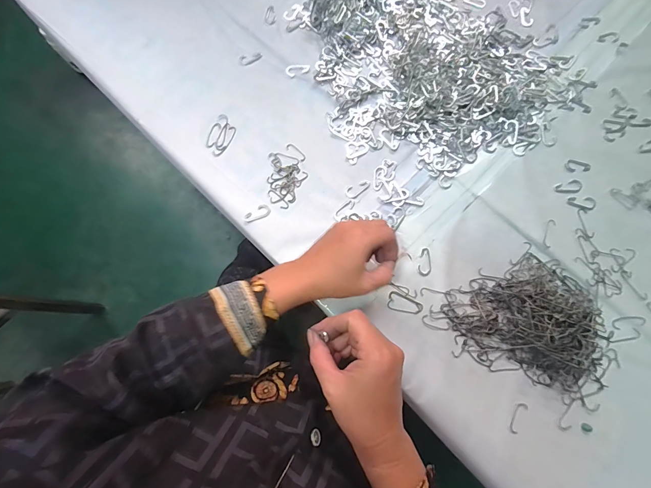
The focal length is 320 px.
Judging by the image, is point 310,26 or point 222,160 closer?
point 222,160

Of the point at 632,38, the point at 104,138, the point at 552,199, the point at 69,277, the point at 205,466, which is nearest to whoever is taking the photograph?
the point at 205,466

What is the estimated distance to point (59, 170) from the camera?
4.352 ft

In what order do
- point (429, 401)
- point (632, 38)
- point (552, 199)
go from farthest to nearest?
point (632, 38), point (552, 199), point (429, 401)

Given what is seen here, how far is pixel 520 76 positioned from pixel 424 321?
0.412m

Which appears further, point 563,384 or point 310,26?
point 310,26

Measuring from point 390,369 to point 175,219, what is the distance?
1.269 metres

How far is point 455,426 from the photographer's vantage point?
0.369 meters

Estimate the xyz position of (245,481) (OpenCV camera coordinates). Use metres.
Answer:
(-0.055, 0.162, 0.220)

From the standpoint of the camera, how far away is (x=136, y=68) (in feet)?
1.658

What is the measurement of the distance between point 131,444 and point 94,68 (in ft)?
1.881

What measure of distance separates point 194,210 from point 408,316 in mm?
1157

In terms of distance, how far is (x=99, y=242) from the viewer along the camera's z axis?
1238mm

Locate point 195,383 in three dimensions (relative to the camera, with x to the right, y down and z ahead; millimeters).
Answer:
(-120, 128, 293)

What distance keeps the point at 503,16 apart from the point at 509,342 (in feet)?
1.717

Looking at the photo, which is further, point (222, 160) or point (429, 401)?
point (222, 160)

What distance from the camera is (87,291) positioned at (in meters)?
1.253

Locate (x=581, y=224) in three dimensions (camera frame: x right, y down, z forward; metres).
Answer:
(0.346, -0.028, 0.432)

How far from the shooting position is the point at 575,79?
1.619ft

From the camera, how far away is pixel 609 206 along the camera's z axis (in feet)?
1.439

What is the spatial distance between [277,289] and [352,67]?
1.283ft

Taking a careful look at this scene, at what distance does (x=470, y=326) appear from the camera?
39.3 centimetres

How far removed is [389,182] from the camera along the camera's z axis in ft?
1.454
